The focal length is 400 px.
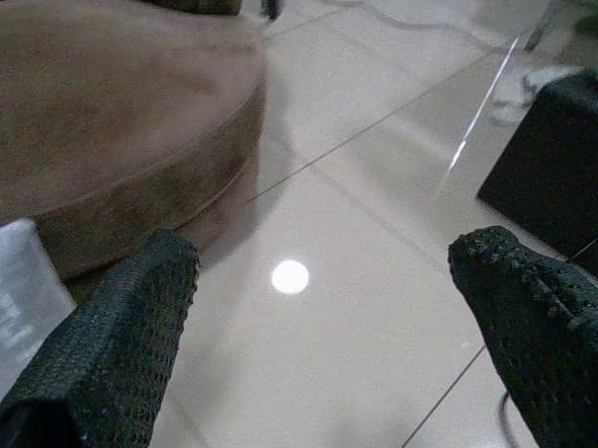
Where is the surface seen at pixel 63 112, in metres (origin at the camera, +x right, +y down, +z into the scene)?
(-0.296, -0.140, 0.493)

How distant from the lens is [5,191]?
45.2 cm

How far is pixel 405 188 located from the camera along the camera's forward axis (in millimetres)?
1004

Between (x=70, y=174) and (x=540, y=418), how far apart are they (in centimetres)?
52.5

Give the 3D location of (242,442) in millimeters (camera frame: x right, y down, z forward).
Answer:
(-94, 363, 657)

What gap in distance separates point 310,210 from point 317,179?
0.345ft

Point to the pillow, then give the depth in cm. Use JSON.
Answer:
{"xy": [7, 302], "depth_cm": 42.4}

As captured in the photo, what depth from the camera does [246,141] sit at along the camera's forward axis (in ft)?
2.265

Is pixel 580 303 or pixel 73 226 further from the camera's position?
pixel 73 226

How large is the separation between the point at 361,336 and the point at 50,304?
0.531 metres

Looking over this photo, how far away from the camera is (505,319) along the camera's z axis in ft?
0.268

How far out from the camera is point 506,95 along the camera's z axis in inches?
48.78

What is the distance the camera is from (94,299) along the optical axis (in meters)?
0.068

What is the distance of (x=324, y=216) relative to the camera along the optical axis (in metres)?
0.943

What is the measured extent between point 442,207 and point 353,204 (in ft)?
0.718

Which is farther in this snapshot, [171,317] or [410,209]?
[410,209]

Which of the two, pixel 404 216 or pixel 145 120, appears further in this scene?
pixel 404 216

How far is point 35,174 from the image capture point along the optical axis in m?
0.462
